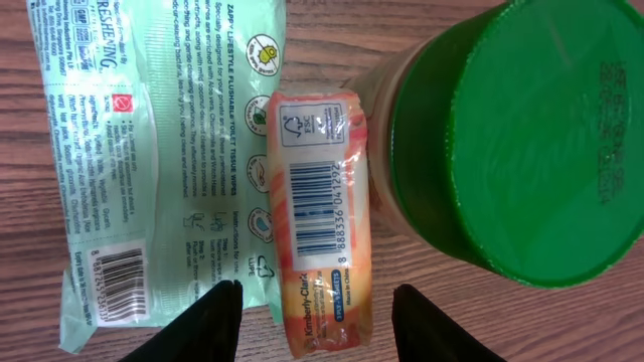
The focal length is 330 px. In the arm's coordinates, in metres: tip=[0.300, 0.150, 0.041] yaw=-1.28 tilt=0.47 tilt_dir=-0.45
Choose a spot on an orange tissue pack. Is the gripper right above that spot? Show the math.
Orange tissue pack: pixel (323, 201)
Going straight down, the gripper lands at: (318, 299)
Gap right in the image ≈ -0.001 m
Gap up in the image ≈ 0.029 m
Image right, in the arm's axes = (cos(yaw), sin(yaw)) = (cos(-1.28), sin(-1.28)) = (0.287, -0.958)
Image up, in the arm's axes = (-sin(yaw), cos(yaw)) = (0.958, 0.287)
Move = gap right × image right + gap up × image up = -0.001 × (0.287, -0.958) + 0.029 × (0.958, 0.287) = (0.027, 0.009) m
Goal = tip + move = (0.300, 0.150) + (0.027, 0.009) = (0.327, 0.159) m
Distance to move = √(0.027² + 0.009²) = 0.028 m
Lined up (within 0.02 m)? 0.028 ≥ 0.02, so no
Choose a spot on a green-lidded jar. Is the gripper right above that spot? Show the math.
Green-lidded jar: pixel (512, 132)
Going straight down, the gripper lands at: (318, 299)
Gap right in the image ≈ 0.030 m
Gap up in the image ≈ 0.046 m
Image right, in the arm's axes = (cos(yaw), sin(yaw)) = (cos(-1.28), sin(-1.28)) = (0.287, -0.958)
Image up, in the arm's axes = (-sin(yaw), cos(yaw)) = (0.958, 0.287)
Move = gap right × image right + gap up × image up = 0.030 × (0.287, -0.958) + 0.046 × (0.958, 0.287) = (0.053, -0.016) m
Goal = tip + move = (0.300, 0.150) + (0.053, -0.016) = (0.353, 0.134) m
Distance to move = √(0.053² + (-0.016)²) = 0.055 m
Lined up (within 0.02 m)? 0.055 ≥ 0.02, so no
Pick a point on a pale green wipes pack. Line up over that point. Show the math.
Pale green wipes pack: pixel (150, 151)
Going straight down, the gripper lands at: (318, 299)
Gap right in the image ≈ -0.046 m
Gap up in the image ≈ 0.042 m
Image right, in the arm's axes = (cos(yaw), sin(yaw)) = (cos(-1.28), sin(-1.28)) = (0.287, -0.958)
Image up, in the arm's axes = (-sin(yaw), cos(yaw)) = (0.958, 0.287)
Move = gap right × image right + gap up × image up = -0.046 × (0.287, -0.958) + 0.042 × (0.958, 0.287) = (0.027, 0.056) m
Goal = tip + move = (0.300, 0.150) + (0.027, 0.056) = (0.327, 0.206) m
Distance to move = √(0.027² + 0.056²) = 0.062 m
Lined up already (within 0.02 m)? 0.062 ≥ 0.02, so no
